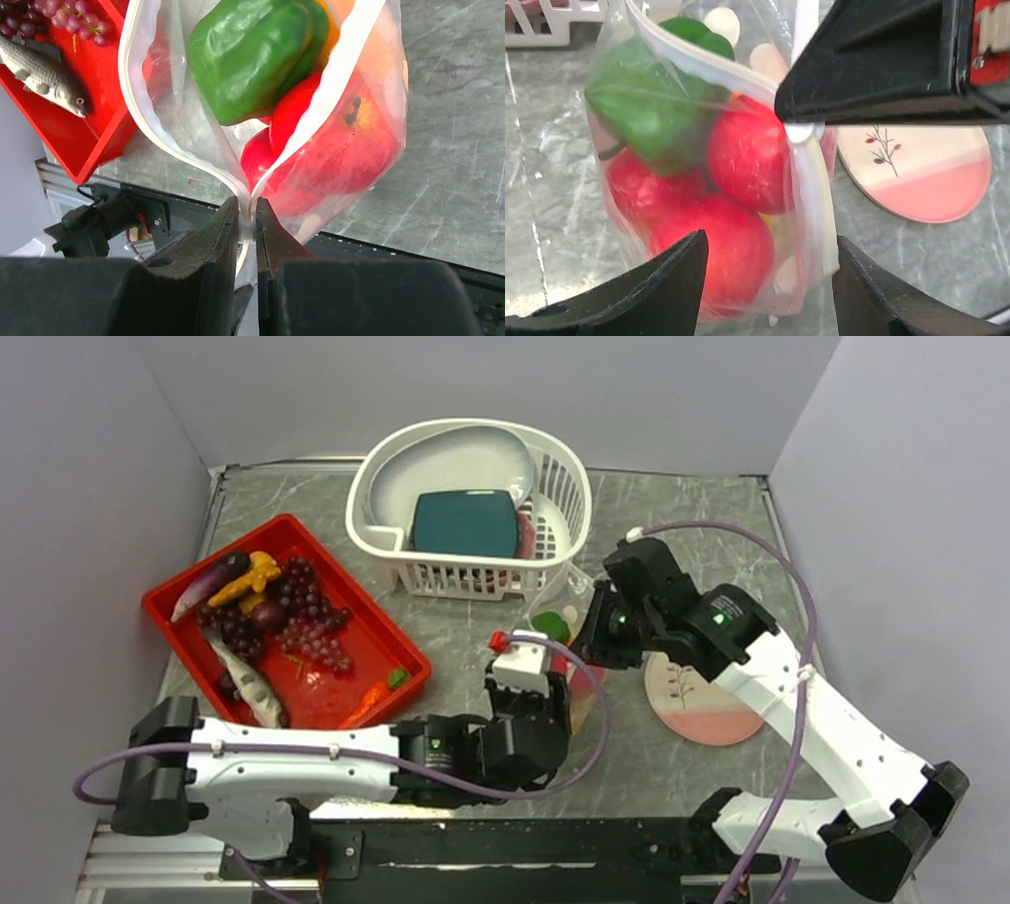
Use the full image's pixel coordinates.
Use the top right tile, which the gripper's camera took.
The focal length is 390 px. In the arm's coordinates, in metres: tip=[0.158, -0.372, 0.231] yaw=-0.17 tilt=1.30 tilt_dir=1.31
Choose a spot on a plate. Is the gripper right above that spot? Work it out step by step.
Plate: at (934, 189)
Spot straight below the gripper: (733, 274)
Error right in the image ≈ 0.255 m
Error up in the image ≈ 0.144 m
Image right, in the arm's axes = (cos(yaw), sin(yaw)) = (cos(-0.17), sin(-0.17)) = (0.986, -0.169)
Image up, in the arm's axes = (-sin(yaw), cos(yaw)) = (0.169, 0.986)
Move = error right × image right + error up × image up = 0.255 × (0.986, -0.169) + 0.144 × (0.169, 0.986) = (0.276, 0.099) m
Target = tip + move = (0.158, -0.372) + (0.276, 0.099) = (0.434, -0.273) m
Length of the move = √(0.276² + 0.099²) = 0.293 m
Lined up (within 0.02 m)? 0.293 ≥ 0.02, so no
